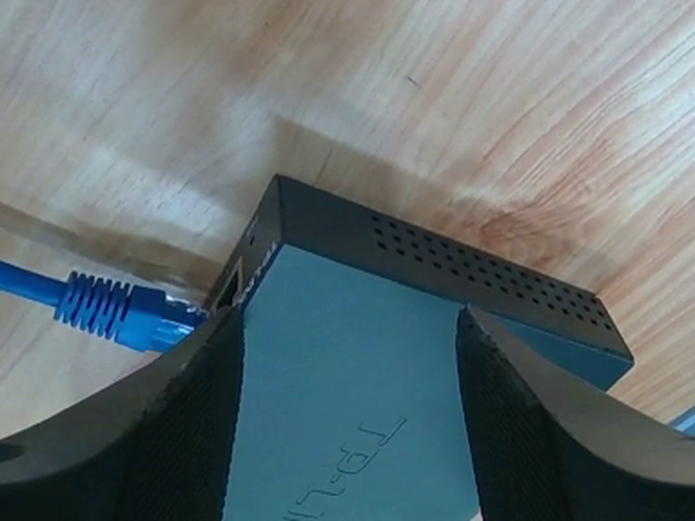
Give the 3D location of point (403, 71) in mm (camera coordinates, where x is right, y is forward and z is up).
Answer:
(12, 146, 40)

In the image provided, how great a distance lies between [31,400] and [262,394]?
0.243 feet

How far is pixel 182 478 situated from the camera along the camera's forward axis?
9.8cm

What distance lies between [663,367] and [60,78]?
191 millimetres

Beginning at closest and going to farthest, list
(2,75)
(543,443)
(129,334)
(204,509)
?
(543,443) → (204,509) → (2,75) → (129,334)

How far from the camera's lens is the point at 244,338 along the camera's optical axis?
155 millimetres

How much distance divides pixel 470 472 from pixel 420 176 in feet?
0.288

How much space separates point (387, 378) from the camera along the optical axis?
16.9 centimetres

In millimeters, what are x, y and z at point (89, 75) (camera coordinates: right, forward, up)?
(-51, 138, 37)

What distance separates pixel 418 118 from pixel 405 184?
0.057ft

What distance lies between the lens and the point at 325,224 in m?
0.152

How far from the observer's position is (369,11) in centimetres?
13.7

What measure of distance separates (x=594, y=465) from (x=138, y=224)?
0.121 metres

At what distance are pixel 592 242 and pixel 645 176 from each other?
0.022 meters

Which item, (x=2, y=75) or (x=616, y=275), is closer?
(x=2, y=75)

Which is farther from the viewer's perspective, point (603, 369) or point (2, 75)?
point (603, 369)

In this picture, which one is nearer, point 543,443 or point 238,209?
point 543,443

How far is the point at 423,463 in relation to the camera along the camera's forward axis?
0.634ft

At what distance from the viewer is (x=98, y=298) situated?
15.7cm

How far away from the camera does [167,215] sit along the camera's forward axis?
0.533 feet

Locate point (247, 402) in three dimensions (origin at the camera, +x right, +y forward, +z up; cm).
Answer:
(-2.4, 16.9, -3.4)

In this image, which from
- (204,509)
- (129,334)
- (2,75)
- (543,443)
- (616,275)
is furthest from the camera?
(616,275)

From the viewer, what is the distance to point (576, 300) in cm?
18.6
